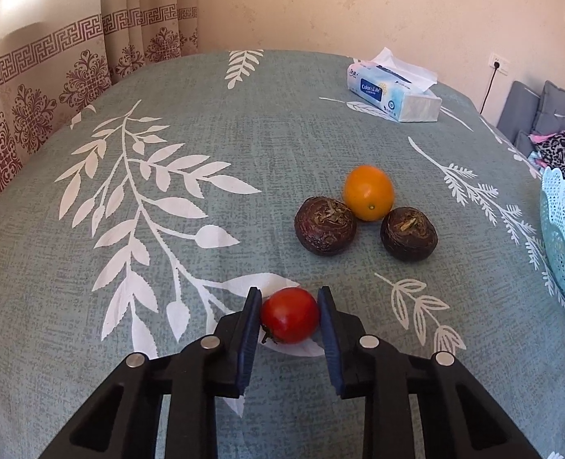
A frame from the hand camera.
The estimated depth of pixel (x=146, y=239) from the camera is 15.0 centimeters.
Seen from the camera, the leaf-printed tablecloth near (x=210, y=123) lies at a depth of 24.4 centimeters.
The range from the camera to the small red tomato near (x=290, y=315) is 10.6 centimeters.
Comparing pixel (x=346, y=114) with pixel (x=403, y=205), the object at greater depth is pixel (x=346, y=114).
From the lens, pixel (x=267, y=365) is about 10.9 centimeters away.
